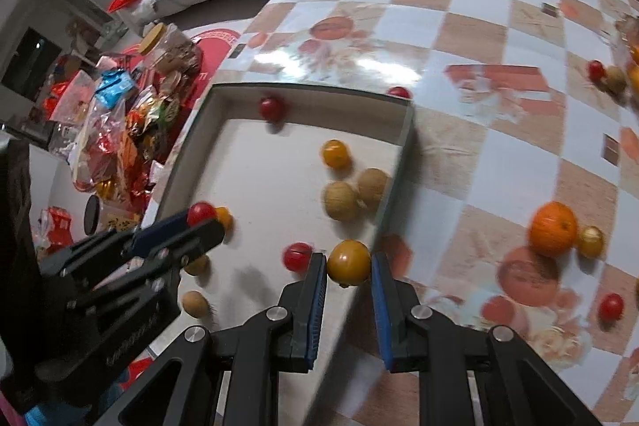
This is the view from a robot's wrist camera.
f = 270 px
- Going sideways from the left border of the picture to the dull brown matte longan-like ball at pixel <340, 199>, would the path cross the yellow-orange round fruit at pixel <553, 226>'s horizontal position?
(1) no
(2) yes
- 1
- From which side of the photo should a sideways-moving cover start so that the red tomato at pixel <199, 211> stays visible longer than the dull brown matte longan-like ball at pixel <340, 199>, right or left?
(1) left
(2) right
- 2
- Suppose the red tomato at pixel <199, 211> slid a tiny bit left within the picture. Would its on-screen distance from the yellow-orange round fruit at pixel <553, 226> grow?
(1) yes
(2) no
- 1
